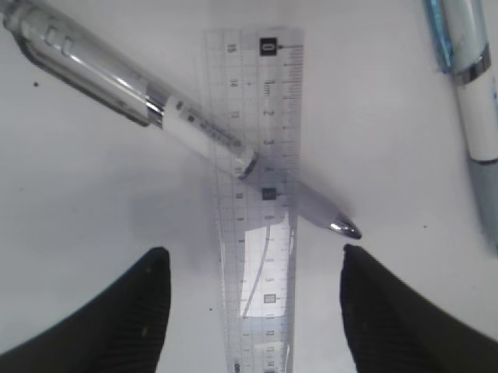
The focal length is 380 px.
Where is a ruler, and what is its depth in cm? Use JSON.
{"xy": [254, 65], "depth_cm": 12.7}
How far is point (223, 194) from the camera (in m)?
0.143
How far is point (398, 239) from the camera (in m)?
0.158
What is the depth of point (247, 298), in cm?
16.2
